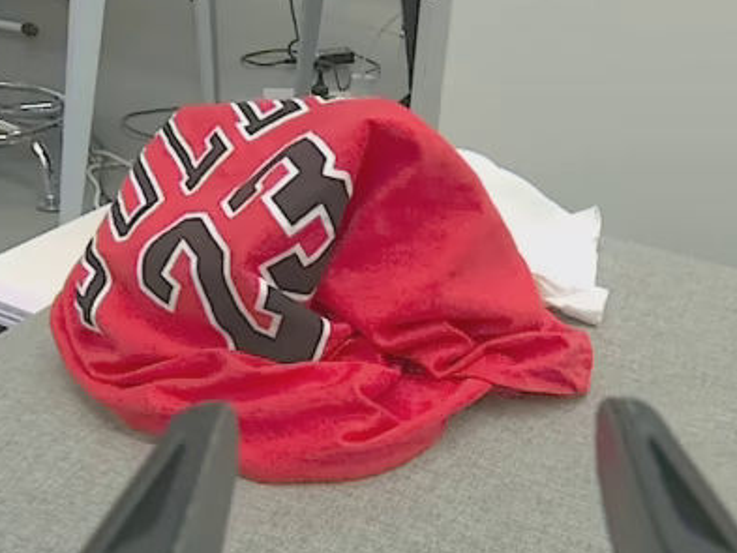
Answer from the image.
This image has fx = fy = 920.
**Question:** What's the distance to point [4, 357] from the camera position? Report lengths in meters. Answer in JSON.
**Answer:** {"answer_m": 0.401}

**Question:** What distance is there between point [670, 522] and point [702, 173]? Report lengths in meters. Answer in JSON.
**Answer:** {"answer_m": 0.723}

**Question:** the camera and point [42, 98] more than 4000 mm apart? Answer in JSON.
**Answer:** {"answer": false}

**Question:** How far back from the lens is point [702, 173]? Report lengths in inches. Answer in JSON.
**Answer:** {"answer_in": 29.7}

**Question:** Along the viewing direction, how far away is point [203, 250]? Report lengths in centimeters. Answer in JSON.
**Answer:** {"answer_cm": 32.1}

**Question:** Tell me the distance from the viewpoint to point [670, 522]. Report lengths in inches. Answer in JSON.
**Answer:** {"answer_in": 3.2}

